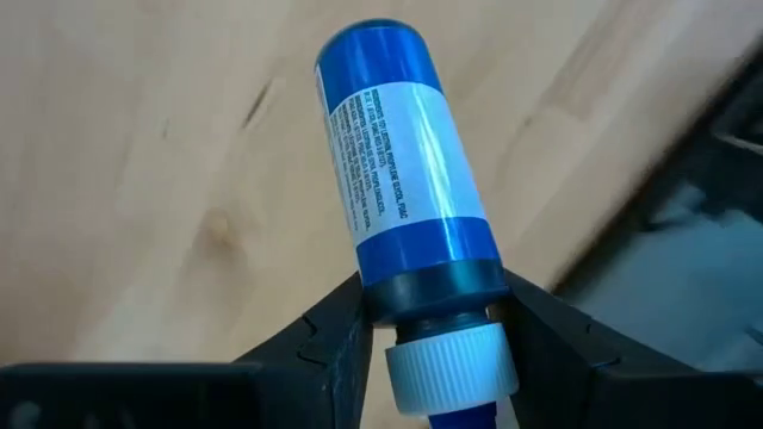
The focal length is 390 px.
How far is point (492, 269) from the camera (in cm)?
8.3
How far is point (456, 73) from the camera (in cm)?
21.1
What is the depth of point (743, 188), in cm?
22.4
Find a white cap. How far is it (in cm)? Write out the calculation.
Location: (447, 366)
Endpoints: (391, 385), (510, 359)
Size in pixels = sqrt((510 - 391)^2 + (385 - 359)^2) = 122 px
Physical size: about 2.5 cm
Depth = focal length * physical size / size in pixels = 390 * 2.5 / 122 = 8.0 cm
